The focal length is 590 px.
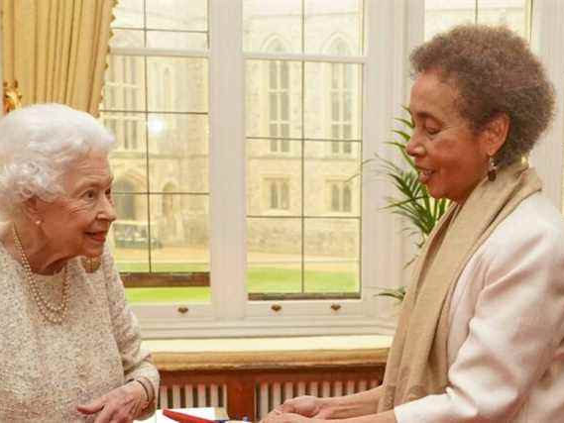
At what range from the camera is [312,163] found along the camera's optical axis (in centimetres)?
363

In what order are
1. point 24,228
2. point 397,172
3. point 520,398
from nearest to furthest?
point 520,398, point 24,228, point 397,172

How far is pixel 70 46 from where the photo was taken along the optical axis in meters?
2.89

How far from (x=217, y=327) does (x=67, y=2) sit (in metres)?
1.94

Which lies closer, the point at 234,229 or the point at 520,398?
the point at 520,398

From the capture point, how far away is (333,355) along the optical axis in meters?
3.18

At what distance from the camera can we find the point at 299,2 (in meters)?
3.56

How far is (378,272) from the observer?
3625 mm

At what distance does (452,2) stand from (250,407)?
8.71 ft

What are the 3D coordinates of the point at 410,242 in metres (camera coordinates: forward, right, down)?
(3.54, 0.75, 0.18)

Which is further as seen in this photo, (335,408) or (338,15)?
(338,15)

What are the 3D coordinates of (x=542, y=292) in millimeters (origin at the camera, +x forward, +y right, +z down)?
(1094, 466, 146)

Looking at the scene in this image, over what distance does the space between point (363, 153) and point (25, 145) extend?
8.34ft

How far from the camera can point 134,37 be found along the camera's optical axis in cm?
338

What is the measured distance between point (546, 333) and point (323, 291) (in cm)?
261

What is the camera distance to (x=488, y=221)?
1.21 metres

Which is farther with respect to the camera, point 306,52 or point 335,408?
point 306,52

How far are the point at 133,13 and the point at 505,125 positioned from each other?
271 cm

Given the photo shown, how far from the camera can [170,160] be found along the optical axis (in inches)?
137

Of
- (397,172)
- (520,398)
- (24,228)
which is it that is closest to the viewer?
(520,398)

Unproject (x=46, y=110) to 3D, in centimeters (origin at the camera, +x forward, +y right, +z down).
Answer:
(134, -54, -23)

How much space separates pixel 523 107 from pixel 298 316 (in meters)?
2.54

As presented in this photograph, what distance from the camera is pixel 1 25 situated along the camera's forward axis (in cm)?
294
